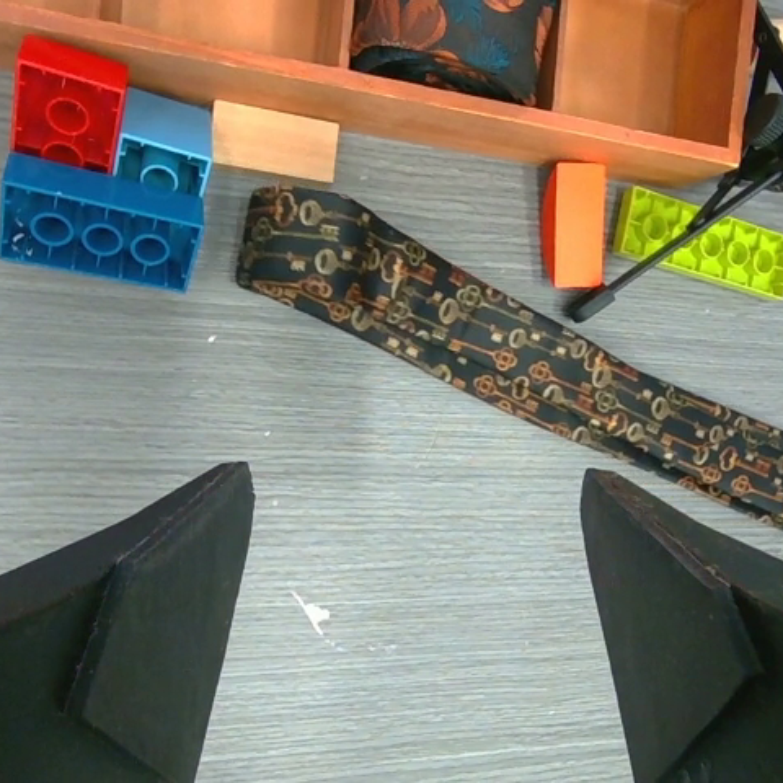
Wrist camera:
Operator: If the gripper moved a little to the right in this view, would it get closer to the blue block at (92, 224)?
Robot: No.
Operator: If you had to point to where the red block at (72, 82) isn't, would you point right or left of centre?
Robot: Right.
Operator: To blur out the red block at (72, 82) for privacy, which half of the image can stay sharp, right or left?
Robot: Right.
